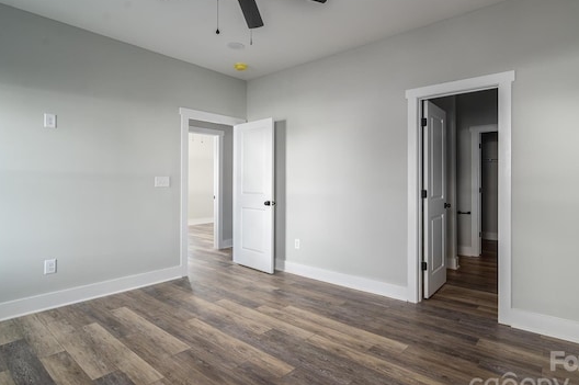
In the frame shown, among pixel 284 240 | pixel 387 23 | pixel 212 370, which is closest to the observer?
pixel 212 370

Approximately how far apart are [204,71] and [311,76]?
1529 mm

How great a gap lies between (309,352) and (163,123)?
10.4 feet

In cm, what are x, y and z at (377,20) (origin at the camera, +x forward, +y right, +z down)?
(295, 87, -168)

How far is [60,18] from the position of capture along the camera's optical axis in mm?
3188

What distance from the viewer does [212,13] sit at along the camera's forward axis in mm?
2952

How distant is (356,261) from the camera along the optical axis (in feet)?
12.0

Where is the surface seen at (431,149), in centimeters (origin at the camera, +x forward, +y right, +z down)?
(328, 154, -47)

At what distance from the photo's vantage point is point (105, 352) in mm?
2433

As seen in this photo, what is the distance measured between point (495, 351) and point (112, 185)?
156 inches

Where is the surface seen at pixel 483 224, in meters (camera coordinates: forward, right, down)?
(6.48, 4.18, 0.68)

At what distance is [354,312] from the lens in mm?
3019

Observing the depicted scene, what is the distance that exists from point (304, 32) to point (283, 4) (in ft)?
1.85

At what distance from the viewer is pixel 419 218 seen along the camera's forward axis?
3162mm

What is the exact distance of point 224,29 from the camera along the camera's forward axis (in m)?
3.26

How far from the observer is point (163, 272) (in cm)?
409

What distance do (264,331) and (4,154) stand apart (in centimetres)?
283

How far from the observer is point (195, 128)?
226 inches

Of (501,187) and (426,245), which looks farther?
(426,245)

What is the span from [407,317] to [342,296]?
2.52 ft

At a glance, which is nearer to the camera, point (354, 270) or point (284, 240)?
point (354, 270)

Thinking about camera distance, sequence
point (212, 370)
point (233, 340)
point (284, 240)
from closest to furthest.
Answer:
point (212, 370) → point (233, 340) → point (284, 240)
